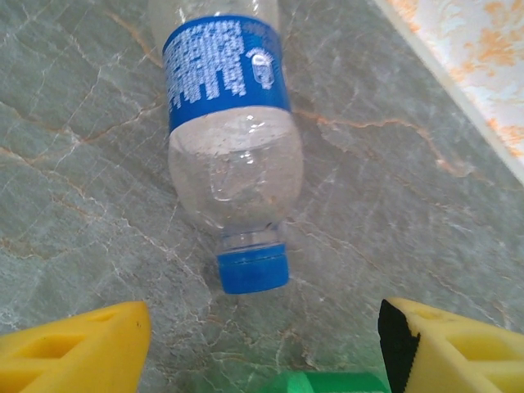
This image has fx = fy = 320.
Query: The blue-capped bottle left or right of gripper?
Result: Left
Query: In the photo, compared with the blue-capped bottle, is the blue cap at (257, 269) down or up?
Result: Down
